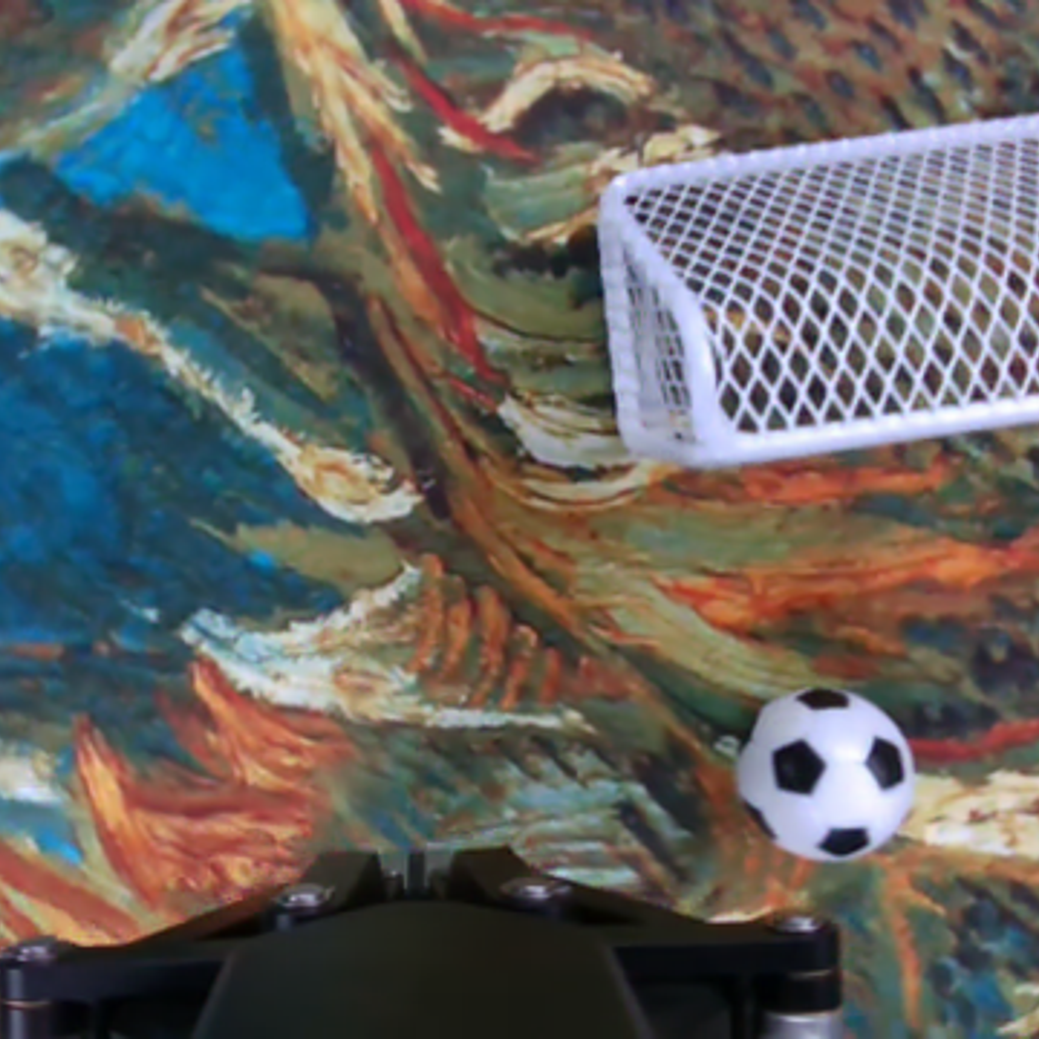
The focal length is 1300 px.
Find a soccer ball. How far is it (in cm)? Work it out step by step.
Location: (823, 763)
Edge pixels: (740, 774), (913, 774)
Size in pixels = 913 - 740 = 173 px
Actual size ~ 3.4 cm
Distance from the camera = focal length * actual size / size in pixels = 1300 * 3.4 / 173 = 25.5 cm
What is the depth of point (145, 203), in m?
0.278
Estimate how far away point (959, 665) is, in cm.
29.3
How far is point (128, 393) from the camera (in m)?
0.280
